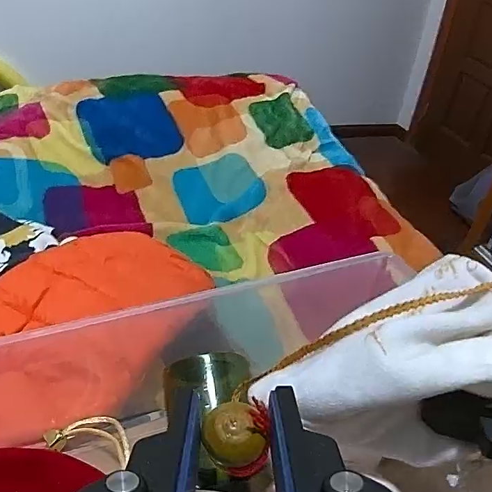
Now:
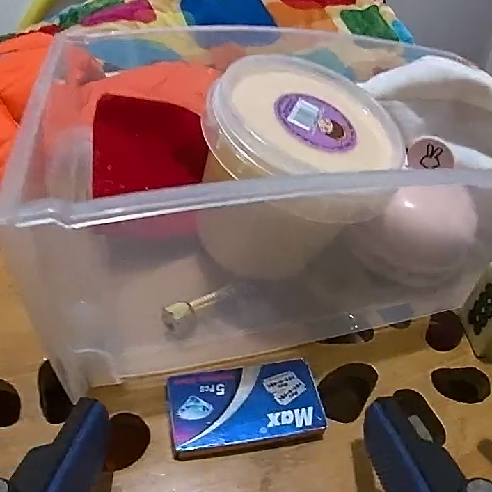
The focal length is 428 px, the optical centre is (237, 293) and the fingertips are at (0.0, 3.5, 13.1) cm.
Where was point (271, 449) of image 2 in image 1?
out of view
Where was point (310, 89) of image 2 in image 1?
out of view
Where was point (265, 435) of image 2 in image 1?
out of view
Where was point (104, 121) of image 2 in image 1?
out of view
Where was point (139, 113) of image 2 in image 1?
[8, 464]
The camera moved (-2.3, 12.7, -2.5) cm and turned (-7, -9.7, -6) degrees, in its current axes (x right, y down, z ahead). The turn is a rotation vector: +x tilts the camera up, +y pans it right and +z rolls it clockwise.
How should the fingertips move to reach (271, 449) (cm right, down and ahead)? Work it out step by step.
Match in image 1: out of view, so can't triangulate
Depth by eye ≈ 12.9 cm
Right of the camera ≈ 1.1 cm
Down from the camera ≈ 5.0 cm
Offset = (right, down, depth) − fingertips = (1.1, 5.0, 12.9) − (0.0, 3.5, 13.1) = (1.1, 1.5, -0.2) cm
Would closing now pinch that exact spot? maybe
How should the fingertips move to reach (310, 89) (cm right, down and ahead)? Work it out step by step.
Match in image 1: out of view, so can't triangulate
Depth by eye ≈ 13.8 cm
Right of the camera ≈ 2.6 cm
Down from the camera ≈ -7.2 cm
Offset = (right, down, depth) − fingertips = (2.6, -7.2, 13.8) − (0.0, 3.5, 13.1) = (2.6, -10.7, 0.7) cm
Would closing now pinch that exact spot? no
